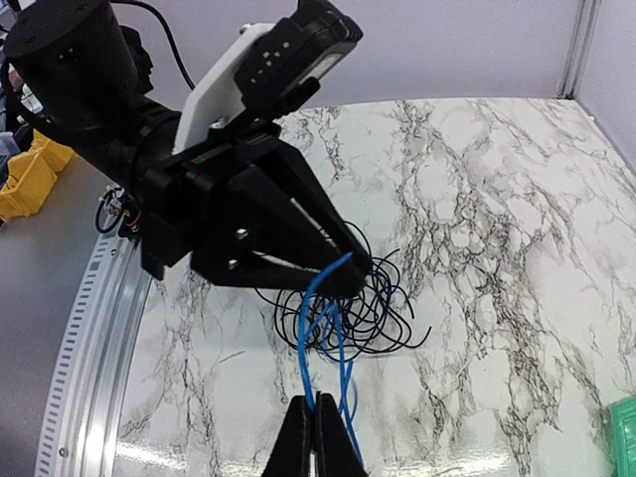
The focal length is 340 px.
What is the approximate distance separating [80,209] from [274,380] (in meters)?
0.464

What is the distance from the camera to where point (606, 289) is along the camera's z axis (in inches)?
10.94

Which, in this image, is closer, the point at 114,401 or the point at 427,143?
the point at 114,401

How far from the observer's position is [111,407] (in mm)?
294

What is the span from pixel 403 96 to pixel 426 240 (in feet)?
1.185

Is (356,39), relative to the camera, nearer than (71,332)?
Yes

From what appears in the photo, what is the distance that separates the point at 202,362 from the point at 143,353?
7.5cm

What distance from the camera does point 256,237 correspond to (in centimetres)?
16.6

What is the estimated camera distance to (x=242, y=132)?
0.175m

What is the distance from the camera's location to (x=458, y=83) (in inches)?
22.19

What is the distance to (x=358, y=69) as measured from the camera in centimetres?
56.0

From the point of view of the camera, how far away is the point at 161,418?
0.927 ft

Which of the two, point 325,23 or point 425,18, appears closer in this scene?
point 325,23

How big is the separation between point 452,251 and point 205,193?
290mm

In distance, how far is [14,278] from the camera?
0.443 meters

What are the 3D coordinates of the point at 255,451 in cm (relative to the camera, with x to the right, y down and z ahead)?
(-4.7, 18.8, 25.6)

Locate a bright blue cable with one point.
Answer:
[304,320]

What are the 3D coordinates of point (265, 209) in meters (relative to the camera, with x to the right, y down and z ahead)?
(-0.019, -0.012, 0.149)
